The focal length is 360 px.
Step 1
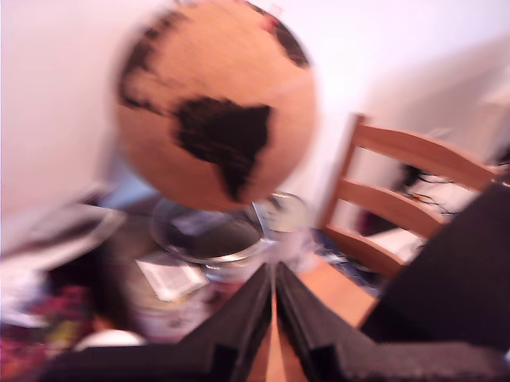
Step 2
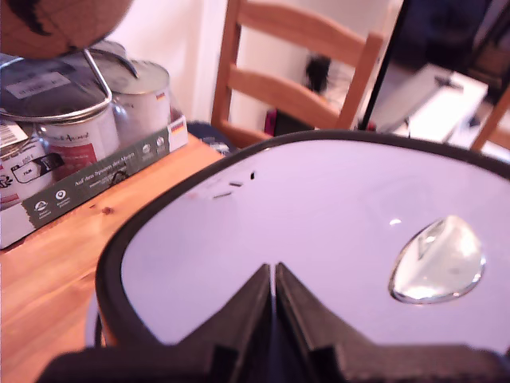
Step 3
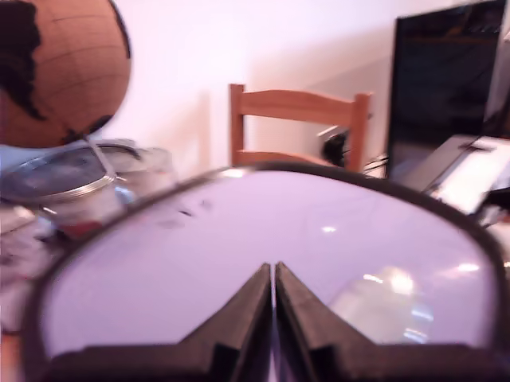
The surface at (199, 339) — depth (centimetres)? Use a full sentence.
The surface at (199, 339) has a depth from the camera of 8.1 cm.
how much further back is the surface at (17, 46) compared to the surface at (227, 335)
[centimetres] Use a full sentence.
Taking the surface at (227, 335) as the reference, the surface at (17, 46) is farther away by 32.9 cm.
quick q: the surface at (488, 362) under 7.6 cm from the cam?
Yes
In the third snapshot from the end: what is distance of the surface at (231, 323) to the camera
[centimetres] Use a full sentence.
In camera coordinates, the surface at (231, 323) has a depth of 8.8 cm.
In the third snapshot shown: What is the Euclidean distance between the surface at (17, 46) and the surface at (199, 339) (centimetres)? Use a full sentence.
Measured point to point, the surface at (17, 46) and the surface at (199, 339) are 46.6 cm apart.
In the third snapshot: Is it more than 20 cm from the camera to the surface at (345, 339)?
No
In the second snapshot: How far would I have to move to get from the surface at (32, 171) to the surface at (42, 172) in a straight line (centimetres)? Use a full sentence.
The distance separating the surface at (32, 171) and the surface at (42, 172) is roughly 1.5 cm.
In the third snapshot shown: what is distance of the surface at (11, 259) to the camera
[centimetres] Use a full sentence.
The camera sees the surface at (11, 259) at a depth of 48.8 cm.
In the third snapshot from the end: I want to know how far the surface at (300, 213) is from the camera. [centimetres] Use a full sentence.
In camera coordinates, the surface at (300, 213) has a depth of 68.6 cm.
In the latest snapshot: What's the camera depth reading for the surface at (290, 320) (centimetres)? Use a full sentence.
The surface at (290, 320) appears at a camera distance of 9.3 cm.
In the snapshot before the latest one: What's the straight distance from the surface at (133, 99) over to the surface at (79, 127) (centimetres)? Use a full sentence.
The distance from the surface at (133, 99) to the surface at (79, 127) is 9.5 cm.
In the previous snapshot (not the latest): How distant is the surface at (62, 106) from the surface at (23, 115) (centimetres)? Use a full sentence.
In the real scene, the surface at (23, 115) and the surface at (62, 106) are separated by 5.4 cm, point to point.
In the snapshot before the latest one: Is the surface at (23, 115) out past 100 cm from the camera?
No
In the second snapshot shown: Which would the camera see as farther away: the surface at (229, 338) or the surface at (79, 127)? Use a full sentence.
Between the surface at (229, 338) and the surface at (79, 127), the one lying at greater depth is the surface at (79, 127).
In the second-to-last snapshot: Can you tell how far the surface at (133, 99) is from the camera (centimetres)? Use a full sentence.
Measured from the camera, the surface at (133, 99) is 57.9 cm away.
